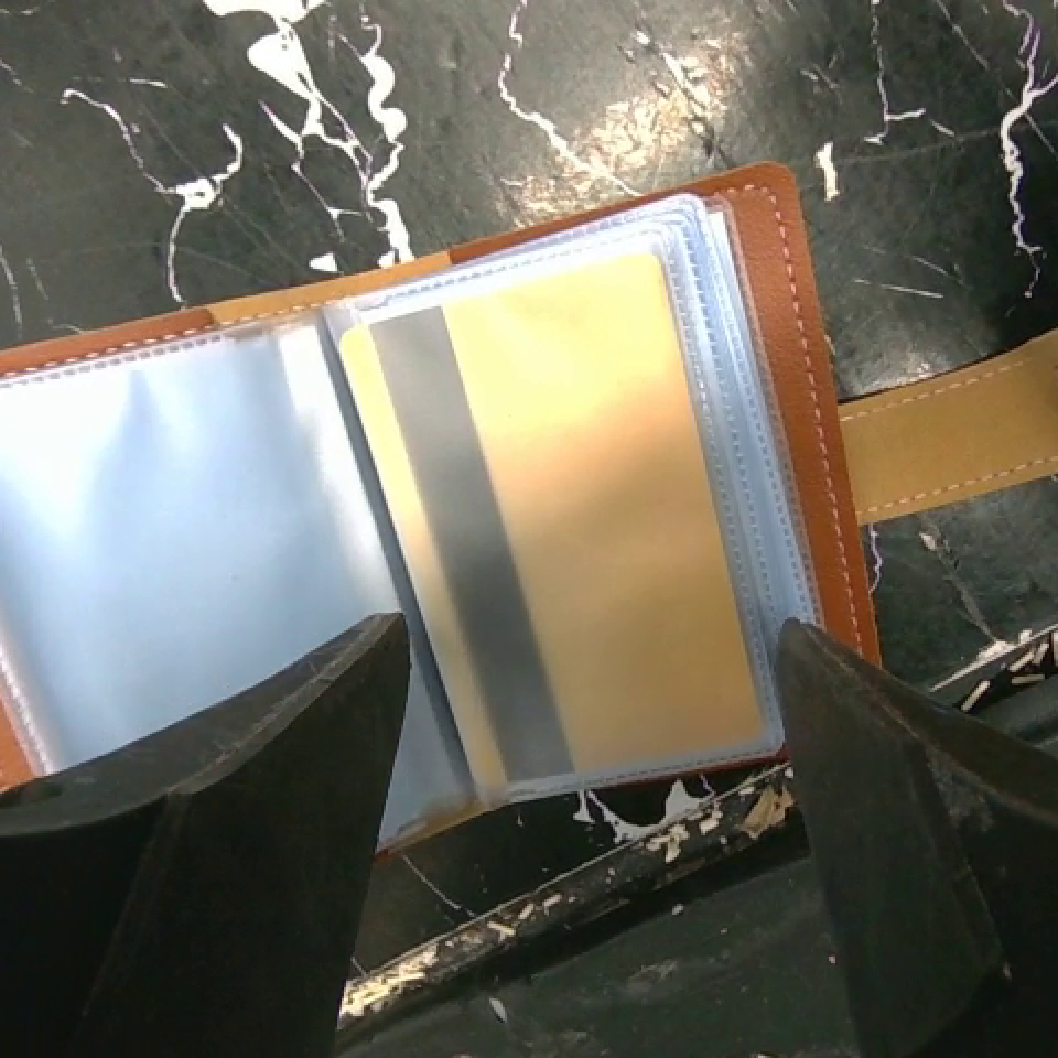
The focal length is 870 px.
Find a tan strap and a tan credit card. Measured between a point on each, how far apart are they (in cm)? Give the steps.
Tan strap: at (986, 428), depth ≈ 14.2 cm
Tan credit card: at (525, 413), depth ≈ 13.8 cm
Gap in the image plane ≈ 7.6 cm
Depth gap = 14.2 - 13.8 = 0.4 cm
Distance = √(gap in the image plane² + depth gap²) = √(7.6² + 0.4²) = 7.6 cm
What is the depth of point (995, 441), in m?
0.142
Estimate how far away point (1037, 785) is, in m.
0.078
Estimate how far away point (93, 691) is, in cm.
14.2
